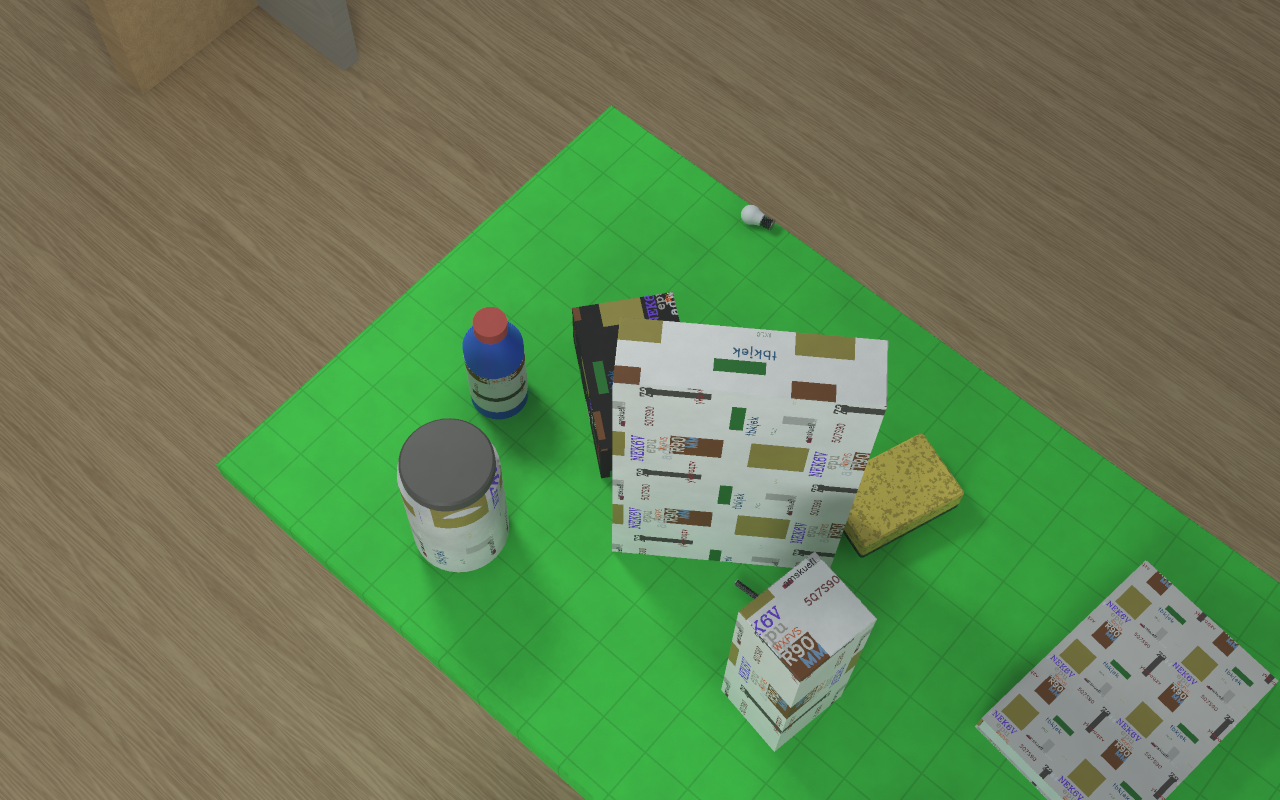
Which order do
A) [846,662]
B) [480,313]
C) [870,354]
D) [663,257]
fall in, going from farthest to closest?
1. [663,257]
2. [480,313]
3. [846,662]
4. [870,354]

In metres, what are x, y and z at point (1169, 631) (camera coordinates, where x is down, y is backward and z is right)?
(0.199, -1.337, 0.454)

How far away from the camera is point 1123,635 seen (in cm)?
133.4

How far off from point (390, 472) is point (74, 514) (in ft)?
3.227

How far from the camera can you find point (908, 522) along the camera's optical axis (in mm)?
1376

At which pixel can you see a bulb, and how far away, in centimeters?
(756, 217), 153.6 centimeters

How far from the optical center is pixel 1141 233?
2461 mm

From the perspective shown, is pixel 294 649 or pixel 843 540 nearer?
pixel 843 540

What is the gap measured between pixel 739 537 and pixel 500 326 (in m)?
0.273

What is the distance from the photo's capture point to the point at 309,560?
86.15 inches

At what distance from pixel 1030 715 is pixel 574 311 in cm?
53.4

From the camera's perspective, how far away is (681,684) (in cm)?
133.7

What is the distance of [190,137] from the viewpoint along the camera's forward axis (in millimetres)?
2513

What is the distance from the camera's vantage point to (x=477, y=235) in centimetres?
154.0

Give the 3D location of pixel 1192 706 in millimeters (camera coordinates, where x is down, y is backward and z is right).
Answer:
(257, -1307, 464)

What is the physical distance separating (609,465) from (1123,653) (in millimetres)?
472

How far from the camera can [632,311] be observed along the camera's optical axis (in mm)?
1433

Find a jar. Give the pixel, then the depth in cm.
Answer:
(453, 494), 125.2 cm

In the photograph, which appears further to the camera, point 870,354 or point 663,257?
point 663,257
